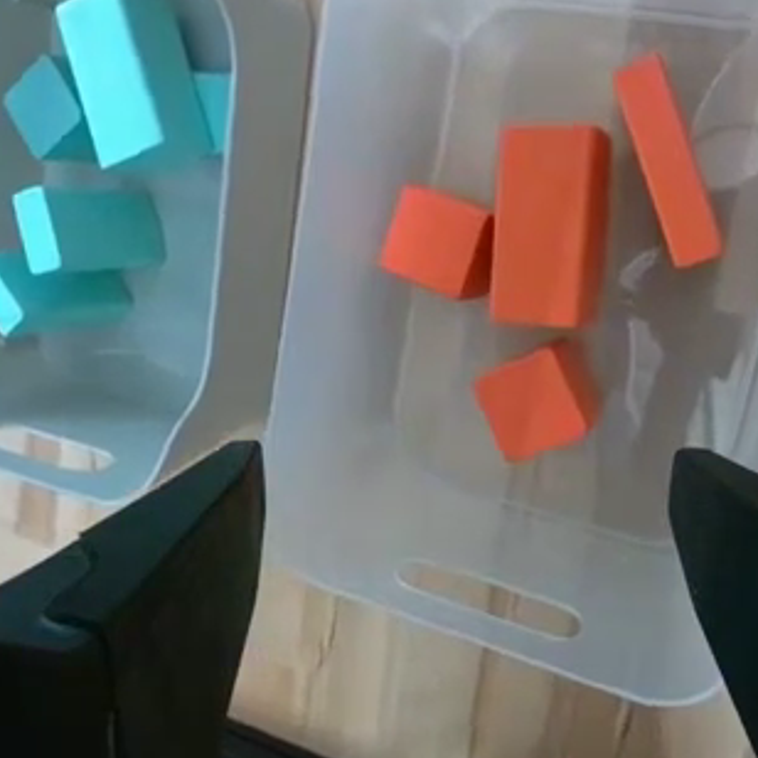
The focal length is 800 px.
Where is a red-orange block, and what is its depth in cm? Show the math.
Position in the image: (441, 230)
Edges: (389, 226), (489, 260)
Size in the image = sqrt((489 - 389)^2 + (260 - 226)^2) = 106 px
Physical size: about 3.5 cm
Depth = focal length * physical size / size in the image = 800 * 3.5 / 106 = 26.4 cm
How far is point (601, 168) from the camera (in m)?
0.25
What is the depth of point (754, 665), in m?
0.09
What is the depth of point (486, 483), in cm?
30.0
